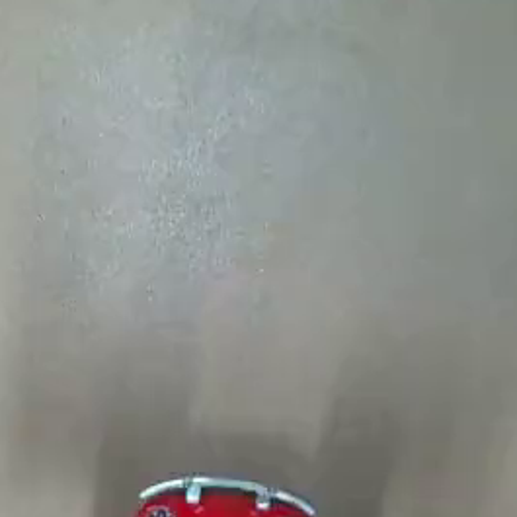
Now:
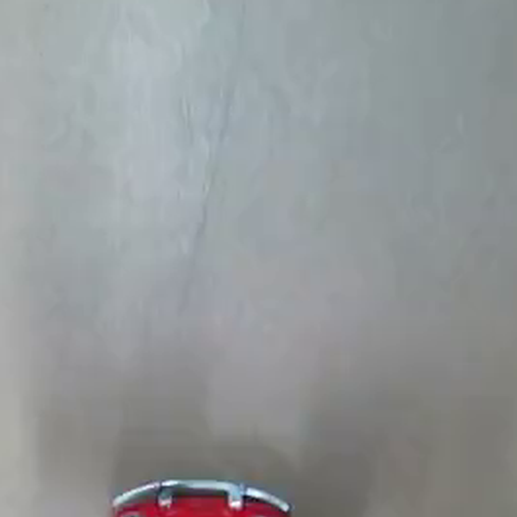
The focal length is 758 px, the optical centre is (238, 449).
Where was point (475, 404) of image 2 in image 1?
out of view
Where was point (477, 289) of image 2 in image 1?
out of view
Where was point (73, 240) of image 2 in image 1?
out of view
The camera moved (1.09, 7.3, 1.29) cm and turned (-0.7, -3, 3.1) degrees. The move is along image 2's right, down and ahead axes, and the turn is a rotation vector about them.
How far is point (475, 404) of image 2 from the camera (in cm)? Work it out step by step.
Match in image 1: out of view, so can't triangulate
Estimated depth ~ 19.1 cm
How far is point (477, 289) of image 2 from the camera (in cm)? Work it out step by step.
Match in image 1: out of view, so can't triangulate
Estimated depth ~ 18.6 cm
